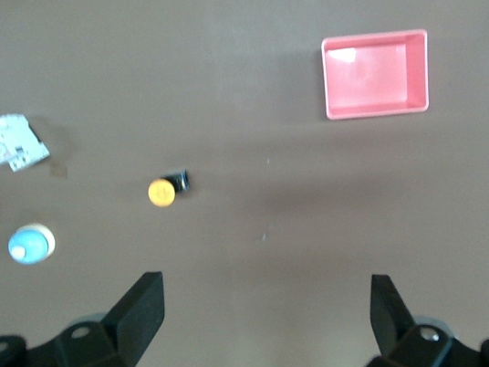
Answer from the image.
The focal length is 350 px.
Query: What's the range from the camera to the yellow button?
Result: 510 millimeters.
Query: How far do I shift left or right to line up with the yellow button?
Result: Left: 179 millimeters.
